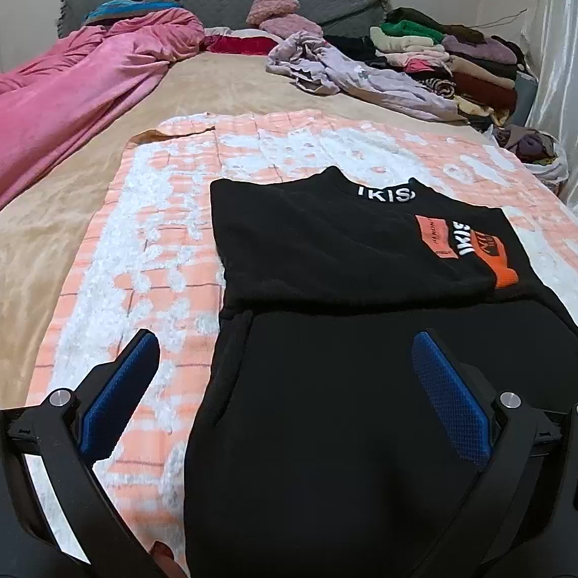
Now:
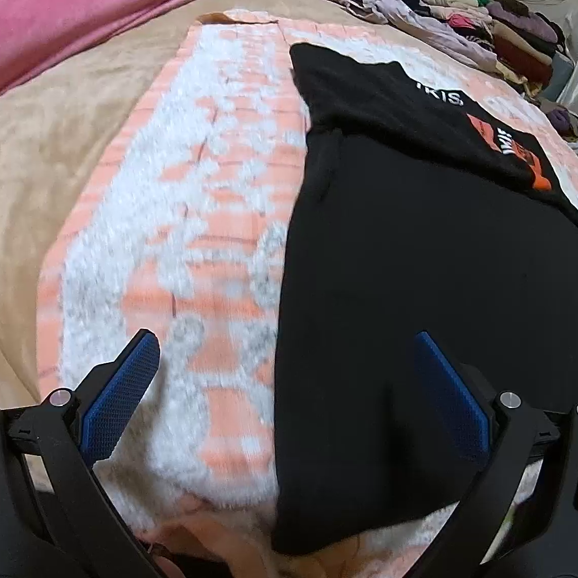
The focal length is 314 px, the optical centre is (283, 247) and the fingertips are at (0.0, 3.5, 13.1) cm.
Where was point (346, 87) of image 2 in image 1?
[262, 242]
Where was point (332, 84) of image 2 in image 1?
[249, 240]
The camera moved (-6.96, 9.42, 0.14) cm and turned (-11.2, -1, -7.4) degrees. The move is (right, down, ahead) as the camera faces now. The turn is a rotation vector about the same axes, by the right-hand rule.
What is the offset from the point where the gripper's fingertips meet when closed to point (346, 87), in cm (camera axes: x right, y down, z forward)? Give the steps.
Match in image 1: (262, 242)
Lens distortion: too large to triangulate
Estimated depth: about 26.8 cm
Right of the camera: about 6.1 cm
Down from the camera: about -15.4 cm
From the fingertips = (right, down, depth) - fingertips = (6.1, -15.4, 26.8) - (0.0, 3.5, 13.1) = (6.1, -18.9, 13.7) cm
Between the fingers? no
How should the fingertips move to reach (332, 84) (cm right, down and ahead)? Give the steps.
Match in image 1: (249, 240)
Lens distortion: too large to triangulate
Estimated depth: about 26.9 cm
Right of the camera: about 4.7 cm
Down from the camera: about -15.7 cm
From the fingertips = (right, down, depth) - fingertips = (4.7, -15.7, 26.9) - (0.0, 3.5, 13.1) = (4.7, -19.2, 13.8) cm
Between the fingers? no
